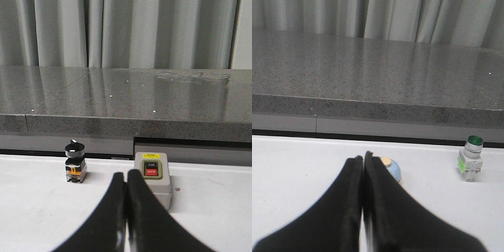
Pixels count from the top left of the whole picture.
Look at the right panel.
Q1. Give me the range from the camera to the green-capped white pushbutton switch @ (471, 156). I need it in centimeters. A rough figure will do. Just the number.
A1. 46

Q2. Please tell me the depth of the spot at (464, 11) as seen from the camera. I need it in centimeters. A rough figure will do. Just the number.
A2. 106

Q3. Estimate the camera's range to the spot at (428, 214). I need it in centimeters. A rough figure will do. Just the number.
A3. 7

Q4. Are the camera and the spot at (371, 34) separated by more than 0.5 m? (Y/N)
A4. Y

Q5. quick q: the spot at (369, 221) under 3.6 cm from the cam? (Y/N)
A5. N

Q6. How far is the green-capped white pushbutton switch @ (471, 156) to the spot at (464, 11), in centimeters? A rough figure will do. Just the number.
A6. 82

